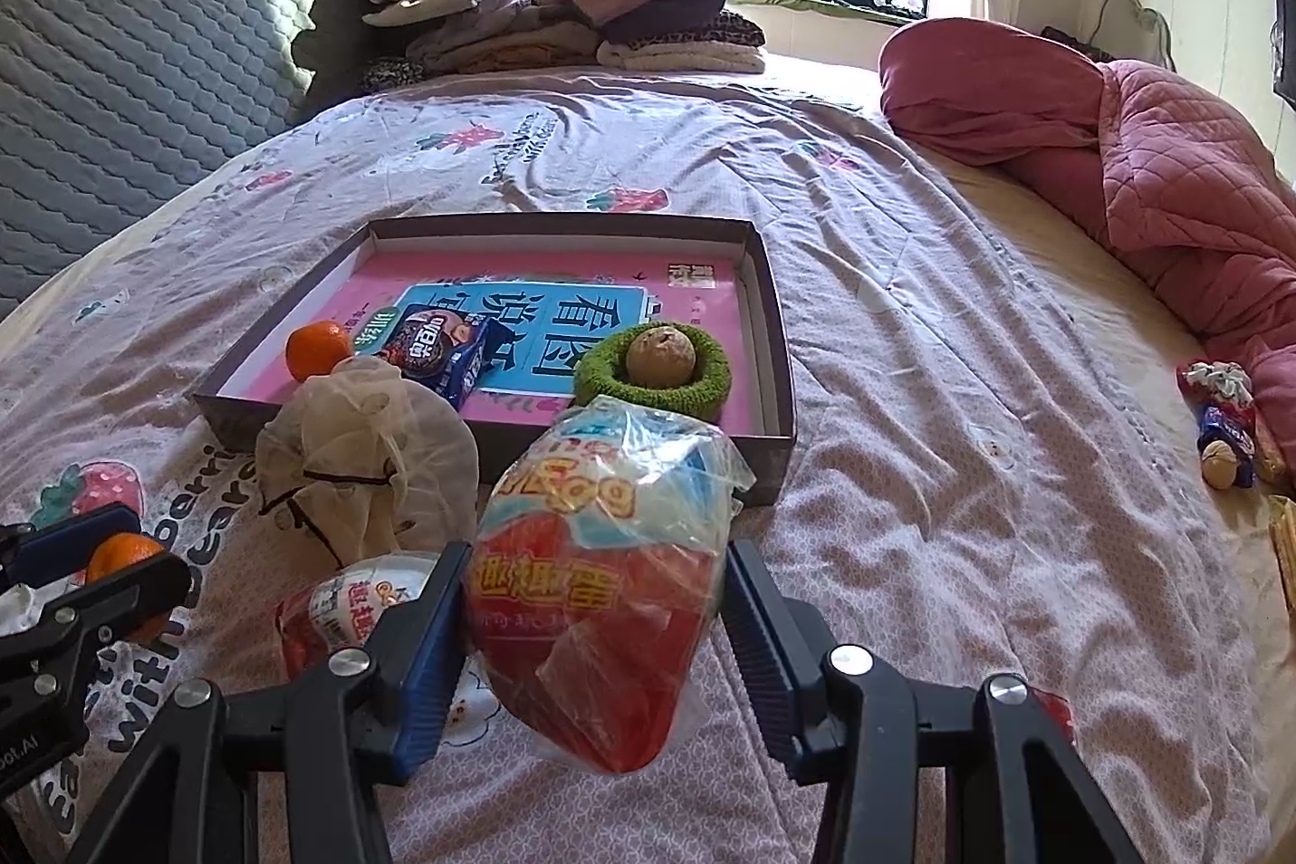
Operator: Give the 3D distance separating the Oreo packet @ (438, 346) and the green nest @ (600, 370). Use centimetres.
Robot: about 8 cm
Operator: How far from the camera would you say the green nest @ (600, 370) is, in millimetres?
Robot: about 253 mm
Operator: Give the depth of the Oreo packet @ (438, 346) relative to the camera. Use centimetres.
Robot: about 27 cm
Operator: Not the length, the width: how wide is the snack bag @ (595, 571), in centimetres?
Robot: about 4 cm
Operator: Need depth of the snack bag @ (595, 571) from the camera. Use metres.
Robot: about 0.09 m
